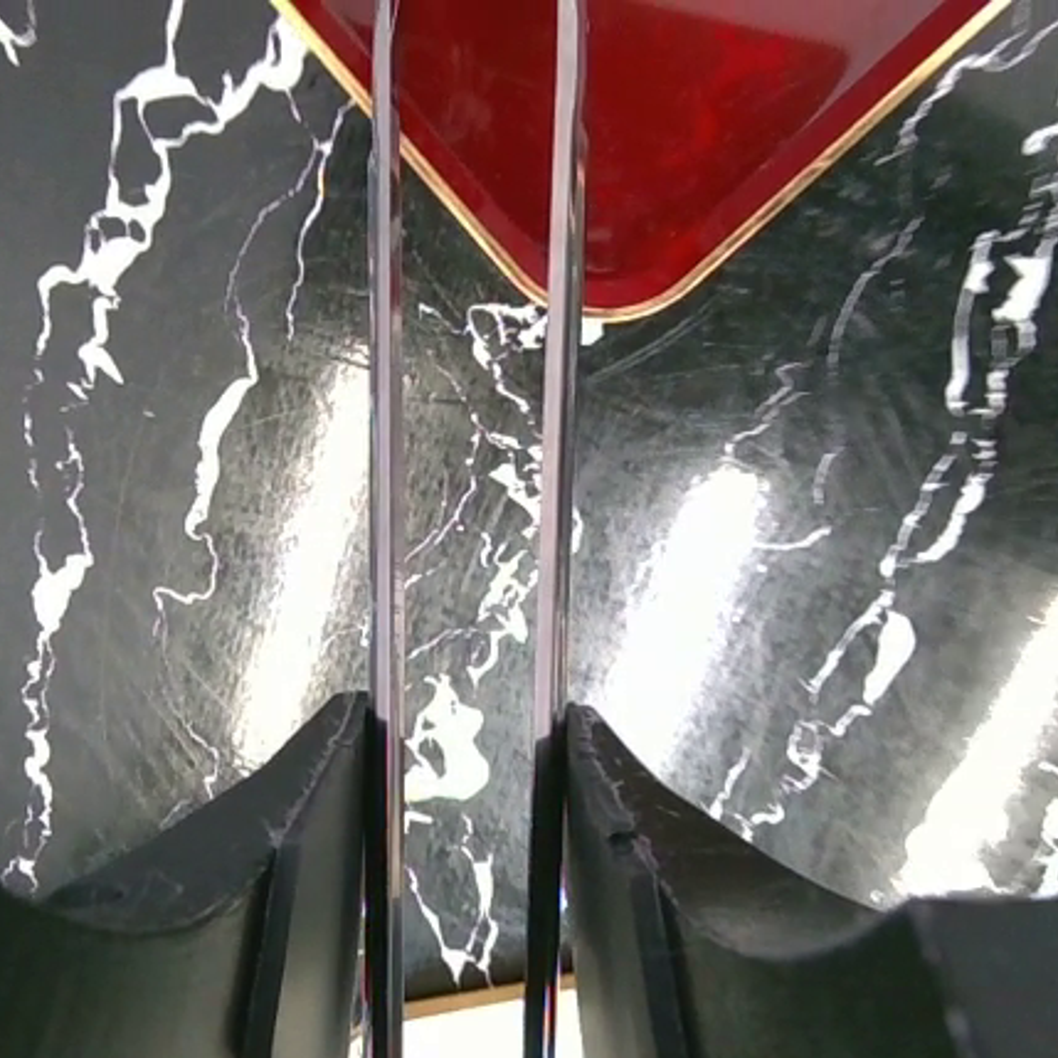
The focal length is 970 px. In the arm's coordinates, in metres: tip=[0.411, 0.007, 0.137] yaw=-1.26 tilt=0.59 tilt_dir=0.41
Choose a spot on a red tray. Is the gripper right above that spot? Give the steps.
Red tray: at (721, 104)
Spot straight below the gripper: (503, 545)
Error right in the image ≈ 0.050 m
Error up in the image ≈ 0.111 m
Image right, in the arm's axes = (cos(yaw), sin(yaw)) = (cos(-1.26), sin(-1.26)) = (0.306, -0.952)
Image up, in the arm's axes = (-sin(yaw), cos(yaw)) = (0.952, 0.306)
Move = error right × image right + error up × image up = 0.050 × (0.306, -0.952) + 0.111 × (0.952, 0.306) = (0.121, -0.014) m
Target = tip + move = (0.411, 0.007) + (0.121, -0.014) = (0.532, -0.007) m
Distance to move = √(0.121² + (-0.014)²) = 0.122 m
Lined up (within 0.02 m)? 0.122 ≥ 0.02, so no
